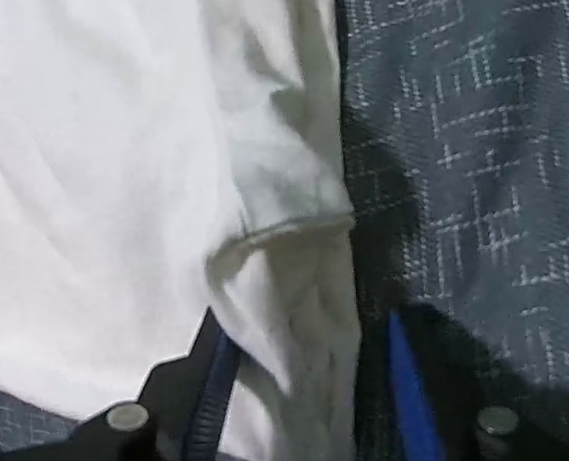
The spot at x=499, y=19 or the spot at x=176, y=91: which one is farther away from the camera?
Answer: The spot at x=176, y=91 is further.
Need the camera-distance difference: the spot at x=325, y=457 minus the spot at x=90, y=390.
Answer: -47 mm.
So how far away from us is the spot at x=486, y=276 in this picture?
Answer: 114 mm or so.
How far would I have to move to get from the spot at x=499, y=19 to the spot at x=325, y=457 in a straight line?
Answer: It comes to 116 mm.
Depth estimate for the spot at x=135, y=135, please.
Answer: Its depth is about 157 mm.
